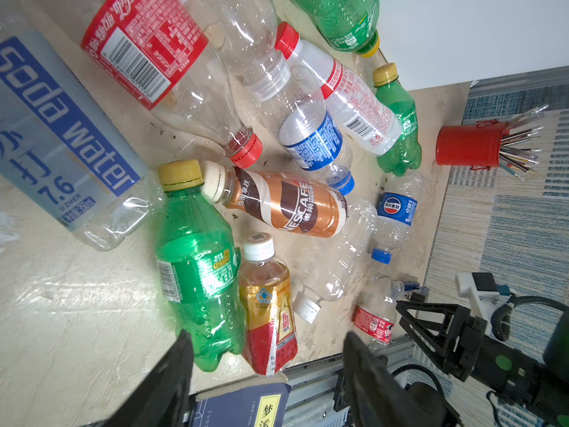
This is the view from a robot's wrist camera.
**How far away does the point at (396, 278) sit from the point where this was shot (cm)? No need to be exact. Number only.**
57

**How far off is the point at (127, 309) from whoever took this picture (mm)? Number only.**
192

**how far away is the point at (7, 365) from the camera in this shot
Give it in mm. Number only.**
148

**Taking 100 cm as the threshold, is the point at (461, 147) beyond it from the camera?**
no

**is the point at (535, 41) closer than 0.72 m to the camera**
yes

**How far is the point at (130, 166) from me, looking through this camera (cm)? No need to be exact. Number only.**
13

